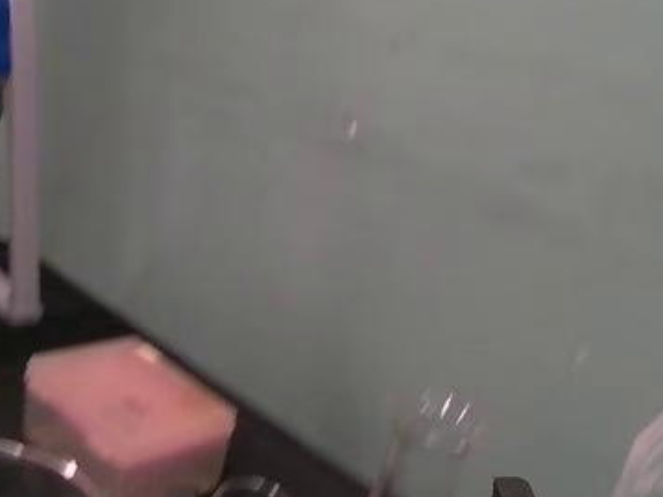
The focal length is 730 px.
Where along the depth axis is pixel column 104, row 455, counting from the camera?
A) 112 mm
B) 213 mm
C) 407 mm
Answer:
C
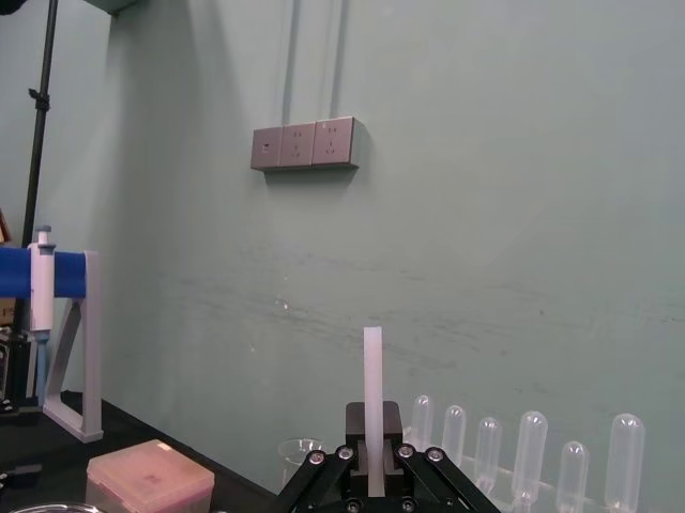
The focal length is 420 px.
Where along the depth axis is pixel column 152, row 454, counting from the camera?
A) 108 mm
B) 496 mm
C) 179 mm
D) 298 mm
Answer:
B
